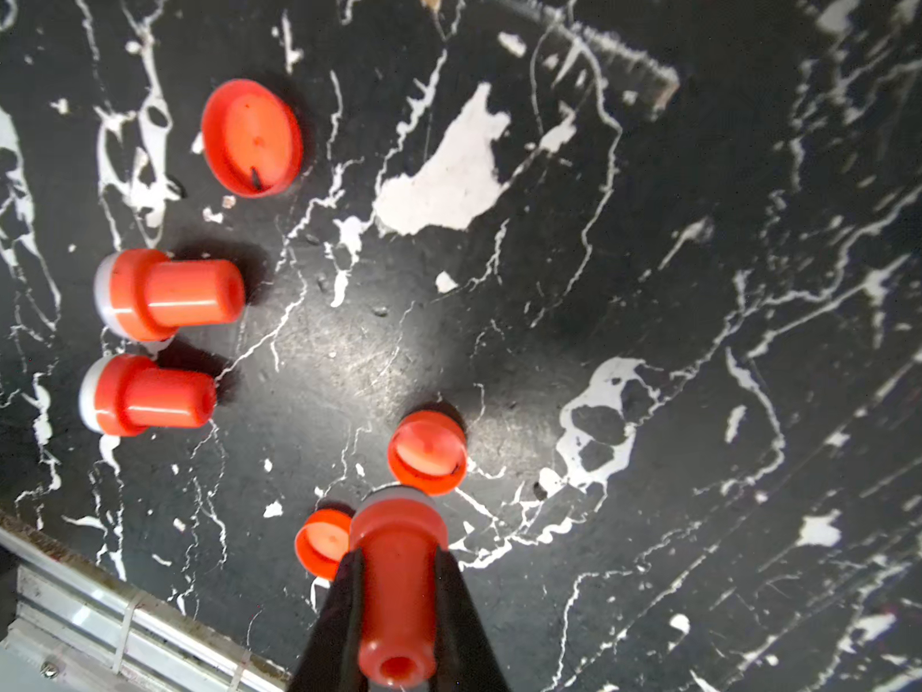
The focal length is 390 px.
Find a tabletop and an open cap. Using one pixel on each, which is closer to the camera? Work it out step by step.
Tabletop: pixel (647, 300), depth ≈ 10.5 cm
Open cap: pixel (427, 452), depth ≈ 12.9 cm
Depths: 10.5 < 12.9
Closer to the camera: tabletop
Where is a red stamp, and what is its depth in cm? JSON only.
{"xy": [396, 600], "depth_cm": 7.8}
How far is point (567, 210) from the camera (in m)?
0.10
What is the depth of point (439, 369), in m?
0.12
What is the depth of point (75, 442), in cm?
16.7
